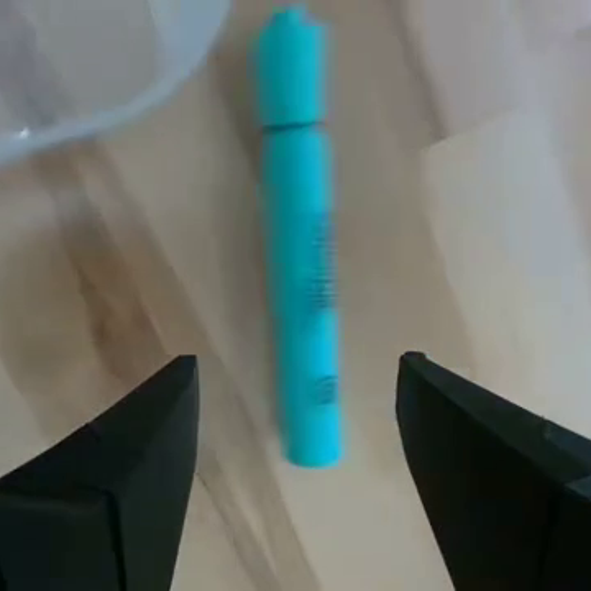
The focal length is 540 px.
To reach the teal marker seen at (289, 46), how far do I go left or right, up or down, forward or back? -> Left 0.2 cm, up 6.6 cm and forward 5.2 cm
